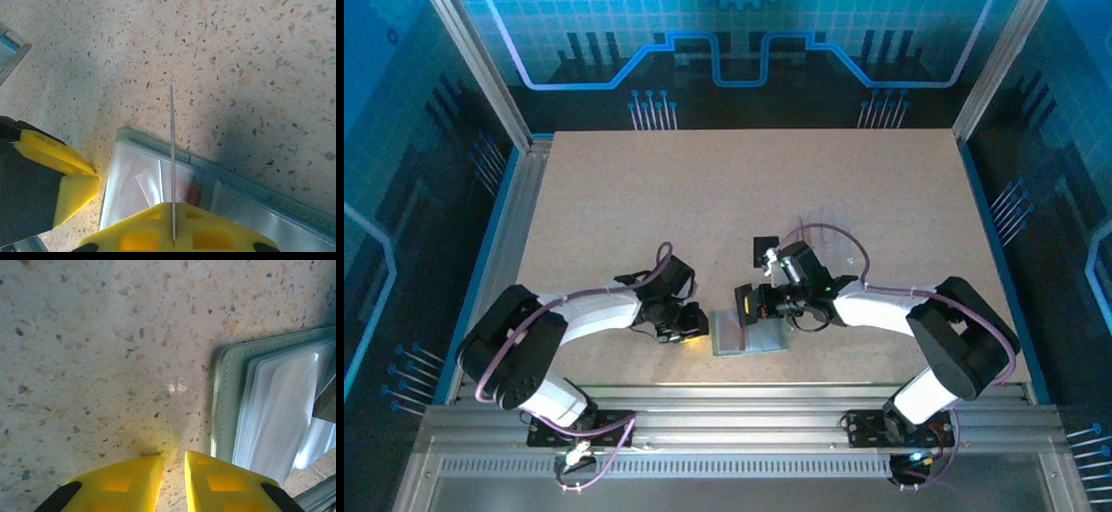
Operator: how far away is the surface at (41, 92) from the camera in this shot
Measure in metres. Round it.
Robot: 0.25 metres
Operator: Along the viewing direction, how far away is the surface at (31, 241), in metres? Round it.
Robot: 0.28 metres
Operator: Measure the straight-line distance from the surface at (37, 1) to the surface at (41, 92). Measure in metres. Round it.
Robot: 0.10 metres
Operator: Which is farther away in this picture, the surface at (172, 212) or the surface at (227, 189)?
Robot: the surface at (227, 189)
